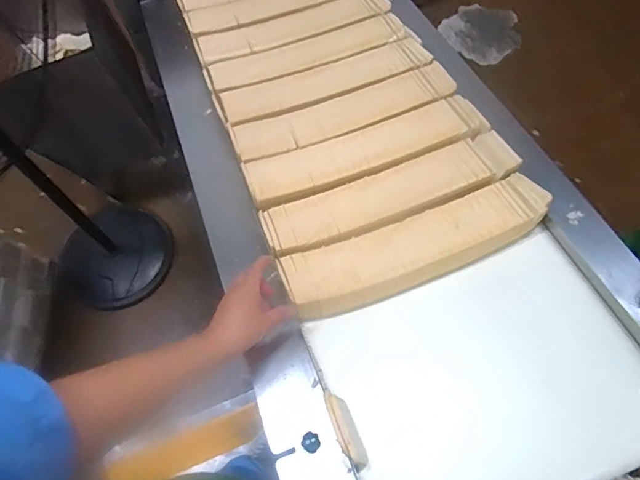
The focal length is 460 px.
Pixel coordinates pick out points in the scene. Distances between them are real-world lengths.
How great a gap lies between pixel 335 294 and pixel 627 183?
1.918 meters

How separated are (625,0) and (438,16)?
83.2 centimetres

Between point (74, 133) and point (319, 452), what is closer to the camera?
point (319, 452)

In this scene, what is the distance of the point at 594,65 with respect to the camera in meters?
2.122

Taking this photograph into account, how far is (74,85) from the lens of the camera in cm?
126.6

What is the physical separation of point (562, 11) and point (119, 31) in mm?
2003

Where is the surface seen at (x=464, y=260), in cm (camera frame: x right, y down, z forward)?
(20.0, 2.8, 63.3)

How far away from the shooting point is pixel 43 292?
1440 millimetres

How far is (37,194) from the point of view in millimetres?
1742

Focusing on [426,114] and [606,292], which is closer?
[606,292]

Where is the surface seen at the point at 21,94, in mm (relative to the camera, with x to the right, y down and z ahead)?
(-797, -388, 1227)

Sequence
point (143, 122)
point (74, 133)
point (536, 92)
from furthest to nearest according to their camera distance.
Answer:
point (536, 92) > point (143, 122) > point (74, 133)

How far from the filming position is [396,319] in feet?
2.228

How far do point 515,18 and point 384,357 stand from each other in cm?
209.7

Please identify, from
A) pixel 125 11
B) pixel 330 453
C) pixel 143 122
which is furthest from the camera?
pixel 143 122

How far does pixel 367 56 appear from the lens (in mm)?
834

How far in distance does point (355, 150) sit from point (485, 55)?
183.5cm

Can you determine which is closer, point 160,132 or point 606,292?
point 606,292

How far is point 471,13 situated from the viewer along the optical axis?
2.248m

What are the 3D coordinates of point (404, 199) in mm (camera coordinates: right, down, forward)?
(120, -57, 652)

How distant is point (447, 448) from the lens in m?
0.582

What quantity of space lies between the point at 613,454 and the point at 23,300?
1.470m

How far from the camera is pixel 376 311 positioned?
68.2 centimetres
